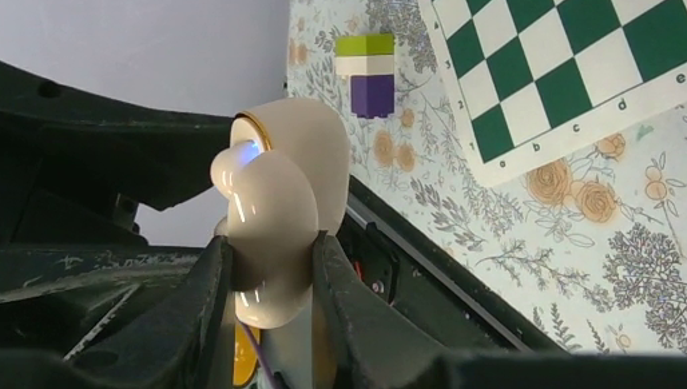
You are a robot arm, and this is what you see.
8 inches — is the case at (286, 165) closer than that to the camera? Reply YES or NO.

YES.

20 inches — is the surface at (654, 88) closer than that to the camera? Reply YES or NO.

YES.

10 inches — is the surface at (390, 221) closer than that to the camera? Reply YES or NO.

NO.

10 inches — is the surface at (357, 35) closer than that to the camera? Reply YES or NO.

NO.

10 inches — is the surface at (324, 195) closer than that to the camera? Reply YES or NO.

YES.

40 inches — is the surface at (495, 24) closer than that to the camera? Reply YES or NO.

YES.

